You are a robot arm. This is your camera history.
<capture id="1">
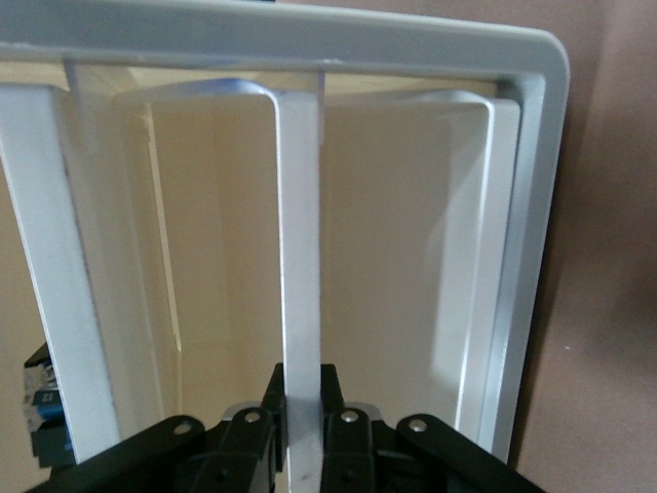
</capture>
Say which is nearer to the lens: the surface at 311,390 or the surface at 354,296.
the surface at 311,390
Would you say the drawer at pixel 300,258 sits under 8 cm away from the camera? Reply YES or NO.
NO
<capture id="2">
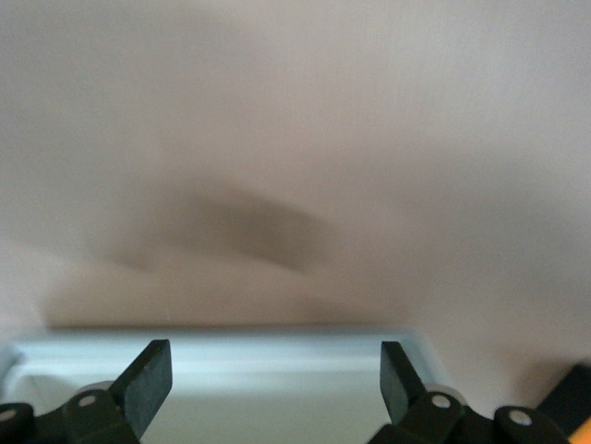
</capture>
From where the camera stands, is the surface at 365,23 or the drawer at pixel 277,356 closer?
the surface at 365,23
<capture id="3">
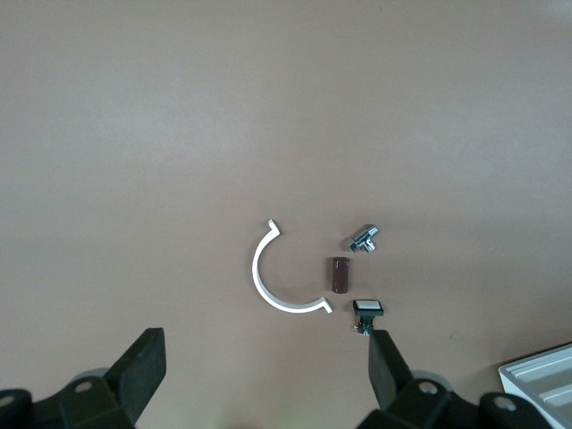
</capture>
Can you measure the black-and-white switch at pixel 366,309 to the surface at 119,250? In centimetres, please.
46.6 cm
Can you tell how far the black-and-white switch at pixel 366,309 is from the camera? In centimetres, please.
62.5 cm
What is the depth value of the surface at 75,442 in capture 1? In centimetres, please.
11.7 cm
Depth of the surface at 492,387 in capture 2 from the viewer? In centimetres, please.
28.2 cm
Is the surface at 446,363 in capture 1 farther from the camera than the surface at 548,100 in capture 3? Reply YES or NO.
NO
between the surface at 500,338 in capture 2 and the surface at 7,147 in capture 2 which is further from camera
the surface at 500,338 in capture 2
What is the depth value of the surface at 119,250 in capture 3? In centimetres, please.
63.6 cm
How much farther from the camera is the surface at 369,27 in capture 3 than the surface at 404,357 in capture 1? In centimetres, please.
35.9 cm
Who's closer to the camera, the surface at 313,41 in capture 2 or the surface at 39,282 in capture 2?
the surface at 313,41 in capture 2
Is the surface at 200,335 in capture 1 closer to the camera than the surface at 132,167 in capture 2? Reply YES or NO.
NO
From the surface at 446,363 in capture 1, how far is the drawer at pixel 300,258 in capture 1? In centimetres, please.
10.3 cm
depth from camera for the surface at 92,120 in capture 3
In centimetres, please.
59.9 cm
